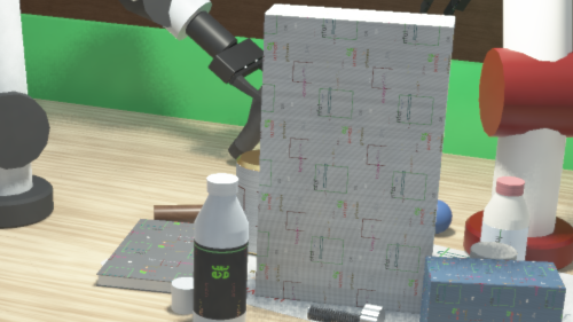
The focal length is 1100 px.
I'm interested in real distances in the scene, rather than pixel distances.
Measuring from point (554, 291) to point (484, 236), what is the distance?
0.181 metres

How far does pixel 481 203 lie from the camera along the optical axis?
1487mm

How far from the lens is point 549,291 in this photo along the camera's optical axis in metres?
1.040

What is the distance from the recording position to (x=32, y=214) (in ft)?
4.382

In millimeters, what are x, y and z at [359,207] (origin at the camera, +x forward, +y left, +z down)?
(1121, -74, 48)

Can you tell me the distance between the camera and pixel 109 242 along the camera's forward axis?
1299 millimetres

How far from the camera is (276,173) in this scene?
1.125 metres

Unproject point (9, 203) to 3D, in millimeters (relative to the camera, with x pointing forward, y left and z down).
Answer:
(1316, 332, 51)

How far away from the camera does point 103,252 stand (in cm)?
126.8

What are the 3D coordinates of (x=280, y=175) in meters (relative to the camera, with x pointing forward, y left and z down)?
(1.125, 0.006, 0.015)

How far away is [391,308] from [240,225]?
0.201 m

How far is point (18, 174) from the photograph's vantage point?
52.67 inches

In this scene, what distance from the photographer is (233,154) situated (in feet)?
5.190

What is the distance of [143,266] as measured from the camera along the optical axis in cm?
119.8

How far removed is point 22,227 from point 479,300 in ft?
1.914
